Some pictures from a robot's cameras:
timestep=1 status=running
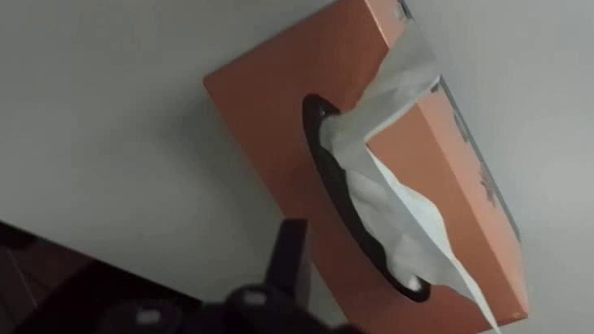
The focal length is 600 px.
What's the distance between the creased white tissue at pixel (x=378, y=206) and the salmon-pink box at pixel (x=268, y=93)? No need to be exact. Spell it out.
ten centimetres
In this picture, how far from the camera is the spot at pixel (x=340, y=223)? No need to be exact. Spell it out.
thirty-nine centimetres
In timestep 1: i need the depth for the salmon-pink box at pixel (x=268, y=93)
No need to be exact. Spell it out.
thirty-seven centimetres
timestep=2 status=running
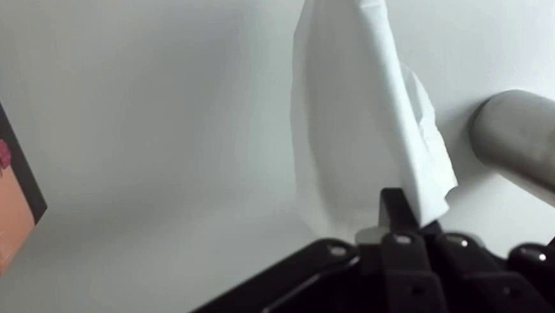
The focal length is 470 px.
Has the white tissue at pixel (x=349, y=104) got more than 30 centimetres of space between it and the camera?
no
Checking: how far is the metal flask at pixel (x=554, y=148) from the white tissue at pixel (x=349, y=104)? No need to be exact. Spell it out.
thirty-two centimetres
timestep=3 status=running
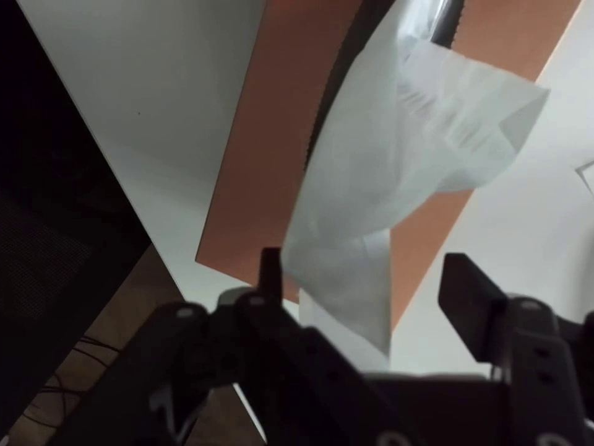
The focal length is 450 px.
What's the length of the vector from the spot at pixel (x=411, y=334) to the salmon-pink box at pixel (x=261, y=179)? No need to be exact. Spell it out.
twenty-three centimetres
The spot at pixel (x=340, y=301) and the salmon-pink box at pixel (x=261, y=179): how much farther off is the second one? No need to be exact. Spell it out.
nine centimetres
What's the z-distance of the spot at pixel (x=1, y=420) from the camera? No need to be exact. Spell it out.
thirty-six centimetres
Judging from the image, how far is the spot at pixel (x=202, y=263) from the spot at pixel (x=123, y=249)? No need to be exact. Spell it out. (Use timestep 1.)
eight centimetres
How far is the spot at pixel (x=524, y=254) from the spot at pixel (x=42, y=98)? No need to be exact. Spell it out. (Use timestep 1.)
forty-five centimetres
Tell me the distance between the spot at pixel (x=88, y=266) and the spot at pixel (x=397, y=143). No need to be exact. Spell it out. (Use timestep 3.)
forty-two centimetres
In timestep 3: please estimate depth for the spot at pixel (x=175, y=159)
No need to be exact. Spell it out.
thirty-six centimetres
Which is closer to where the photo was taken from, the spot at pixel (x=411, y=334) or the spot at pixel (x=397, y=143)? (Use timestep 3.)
the spot at pixel (x=397, y=143)
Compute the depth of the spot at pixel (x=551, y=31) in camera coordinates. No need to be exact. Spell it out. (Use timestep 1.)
forty-two centimetres
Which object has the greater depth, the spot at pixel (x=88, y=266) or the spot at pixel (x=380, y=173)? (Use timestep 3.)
the spot at pixel (x=88, y=266)
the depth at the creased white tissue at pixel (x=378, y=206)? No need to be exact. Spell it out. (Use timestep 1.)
thirty-three centimetres
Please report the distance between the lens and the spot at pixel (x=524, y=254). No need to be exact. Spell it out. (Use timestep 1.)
forty-nine centimetres
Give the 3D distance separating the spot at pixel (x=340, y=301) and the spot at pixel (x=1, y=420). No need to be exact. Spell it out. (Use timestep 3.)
thirty-seven centimetres
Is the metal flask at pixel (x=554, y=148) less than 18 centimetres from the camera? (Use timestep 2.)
no
